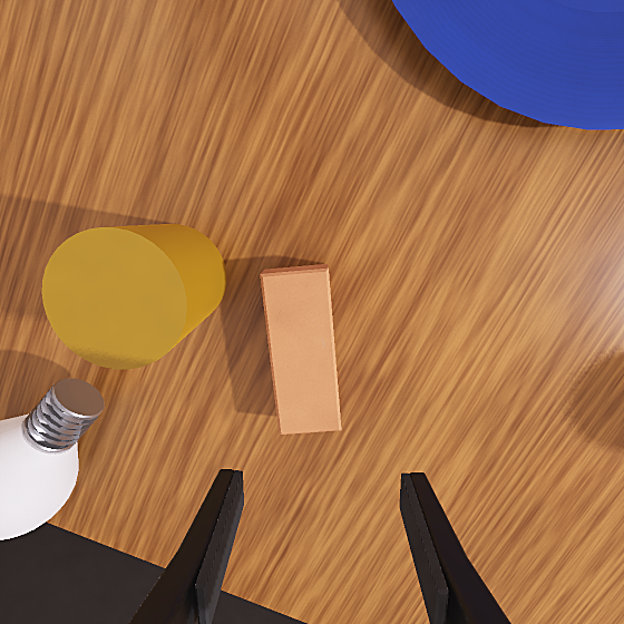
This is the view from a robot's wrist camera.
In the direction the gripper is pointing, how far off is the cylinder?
0.046 m.
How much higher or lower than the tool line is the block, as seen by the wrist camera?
0.009 m up.
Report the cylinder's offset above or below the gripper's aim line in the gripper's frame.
0.045 m up.
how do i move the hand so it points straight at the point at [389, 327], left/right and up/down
0.035 m to the right, then 0.015 m up.
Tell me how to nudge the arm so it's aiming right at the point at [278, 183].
0.022 m to the left, then 0.087 m up.
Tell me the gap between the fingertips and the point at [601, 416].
0.194 m.
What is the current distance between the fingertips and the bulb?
0.151 m.
